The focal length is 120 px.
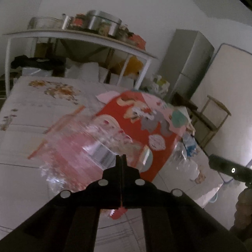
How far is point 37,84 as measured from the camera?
0.34 m

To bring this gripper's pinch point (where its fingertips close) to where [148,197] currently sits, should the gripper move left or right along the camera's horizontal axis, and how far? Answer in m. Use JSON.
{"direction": "right", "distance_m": 0.023}

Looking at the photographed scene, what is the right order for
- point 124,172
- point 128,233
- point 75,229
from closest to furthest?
point 75,229, point 124,172, point 128,233

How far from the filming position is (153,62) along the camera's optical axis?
6.404ft

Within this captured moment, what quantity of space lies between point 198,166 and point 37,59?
51.47 inches

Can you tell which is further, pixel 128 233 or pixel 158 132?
pixel 158 132

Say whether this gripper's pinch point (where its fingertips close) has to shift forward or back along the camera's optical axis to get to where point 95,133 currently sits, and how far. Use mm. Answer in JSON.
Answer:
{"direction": "forward", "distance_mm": 39}

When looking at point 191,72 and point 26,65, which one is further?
point 191,72

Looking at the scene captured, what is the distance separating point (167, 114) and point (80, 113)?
206mm

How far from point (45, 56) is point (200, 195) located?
169.6 cm

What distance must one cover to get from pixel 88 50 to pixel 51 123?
1559mm

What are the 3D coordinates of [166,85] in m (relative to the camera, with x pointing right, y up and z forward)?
(0.643, 0.649, 1.760)

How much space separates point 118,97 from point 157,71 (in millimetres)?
2210

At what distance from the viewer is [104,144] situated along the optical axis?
159mm

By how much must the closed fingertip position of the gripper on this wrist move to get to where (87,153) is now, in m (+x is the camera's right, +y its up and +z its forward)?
(-0.042, 0.005, 0.023)

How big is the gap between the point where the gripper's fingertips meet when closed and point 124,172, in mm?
43

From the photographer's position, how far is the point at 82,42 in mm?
1252

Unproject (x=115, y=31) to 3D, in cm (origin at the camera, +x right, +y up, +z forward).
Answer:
(-6.4, 70.2, 67.7)

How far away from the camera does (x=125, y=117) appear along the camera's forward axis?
0.19 m

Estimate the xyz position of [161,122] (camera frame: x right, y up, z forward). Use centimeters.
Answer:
(5.7, 0.5, 18.6)

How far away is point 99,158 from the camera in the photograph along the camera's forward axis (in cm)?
14.8

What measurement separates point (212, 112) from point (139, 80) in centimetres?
125.1

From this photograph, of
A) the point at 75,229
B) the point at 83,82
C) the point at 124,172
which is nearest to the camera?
the point at 75,229

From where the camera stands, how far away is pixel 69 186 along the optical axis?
13.9cm

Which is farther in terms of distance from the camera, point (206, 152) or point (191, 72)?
point (191, 72)

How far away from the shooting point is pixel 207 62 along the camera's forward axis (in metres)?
1.57

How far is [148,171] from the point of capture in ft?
0.49
